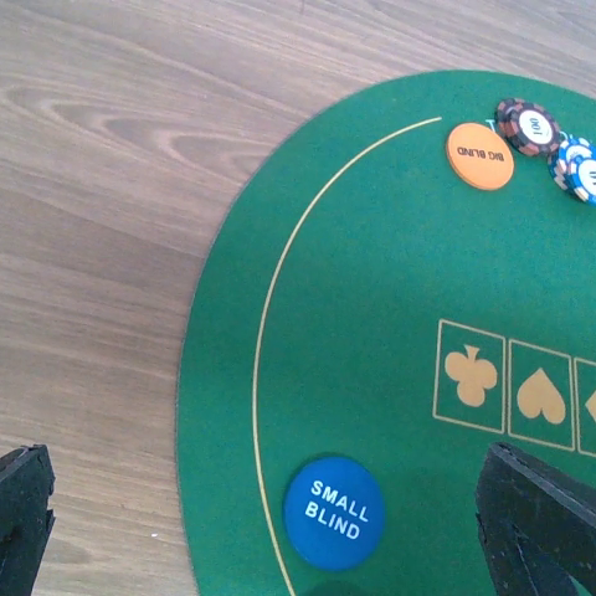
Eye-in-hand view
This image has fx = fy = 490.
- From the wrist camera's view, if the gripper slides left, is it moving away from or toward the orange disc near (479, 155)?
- Away from
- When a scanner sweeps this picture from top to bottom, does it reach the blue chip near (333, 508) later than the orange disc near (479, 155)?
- Yes
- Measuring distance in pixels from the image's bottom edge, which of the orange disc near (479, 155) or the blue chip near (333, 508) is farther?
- The orange disc
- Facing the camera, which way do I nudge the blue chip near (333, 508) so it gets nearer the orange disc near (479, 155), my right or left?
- Left
